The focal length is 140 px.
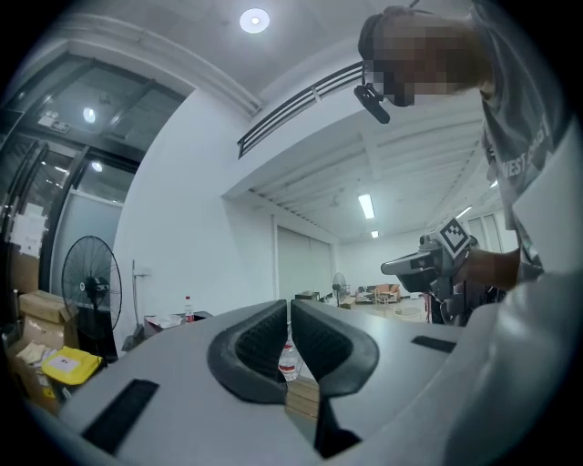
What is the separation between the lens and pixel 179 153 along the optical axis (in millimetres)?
1411

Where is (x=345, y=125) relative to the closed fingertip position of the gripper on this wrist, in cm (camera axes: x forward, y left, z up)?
(86.3, -47.6, 101.4)

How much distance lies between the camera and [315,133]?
106.2 centimetres

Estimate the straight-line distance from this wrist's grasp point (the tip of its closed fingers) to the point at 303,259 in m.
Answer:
3.705

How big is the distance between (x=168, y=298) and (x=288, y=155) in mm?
1986

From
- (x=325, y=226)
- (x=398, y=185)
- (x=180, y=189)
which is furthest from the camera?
(x=325, y=226)

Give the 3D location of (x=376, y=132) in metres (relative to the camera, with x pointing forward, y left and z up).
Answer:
(1.190, -0.971, 1.151)

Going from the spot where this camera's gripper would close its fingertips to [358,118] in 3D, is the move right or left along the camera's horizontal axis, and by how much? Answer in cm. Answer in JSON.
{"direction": "right", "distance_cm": 57.2}

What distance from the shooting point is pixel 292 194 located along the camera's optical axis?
248.4 cm

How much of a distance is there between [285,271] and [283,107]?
313.8 cm

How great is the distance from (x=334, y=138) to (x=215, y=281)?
83.38 inches

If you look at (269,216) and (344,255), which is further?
(344,255)

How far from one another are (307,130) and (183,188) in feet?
5.256

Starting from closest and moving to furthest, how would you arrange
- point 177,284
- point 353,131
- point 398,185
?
1. point 353,131
2. point 177,284
3. point 398,185

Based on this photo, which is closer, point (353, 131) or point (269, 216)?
point (353, 131)

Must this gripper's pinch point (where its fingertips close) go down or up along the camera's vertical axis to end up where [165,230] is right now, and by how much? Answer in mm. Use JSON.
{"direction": "up", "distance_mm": 92}

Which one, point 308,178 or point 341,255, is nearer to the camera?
point 308,178

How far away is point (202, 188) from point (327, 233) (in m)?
4.143

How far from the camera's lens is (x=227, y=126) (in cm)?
215.0

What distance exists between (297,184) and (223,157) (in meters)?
1.338

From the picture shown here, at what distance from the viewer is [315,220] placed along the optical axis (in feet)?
12.271

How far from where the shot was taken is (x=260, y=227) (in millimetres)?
2461

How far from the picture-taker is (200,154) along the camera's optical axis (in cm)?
168.1

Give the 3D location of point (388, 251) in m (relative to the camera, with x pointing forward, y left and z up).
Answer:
(4.788, -3.903, -0.698)

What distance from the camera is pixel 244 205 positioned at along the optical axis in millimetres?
2246

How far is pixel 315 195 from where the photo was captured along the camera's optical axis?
2515mm

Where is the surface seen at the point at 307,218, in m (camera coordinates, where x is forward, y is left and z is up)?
(3.615, -0.450, 0.407)
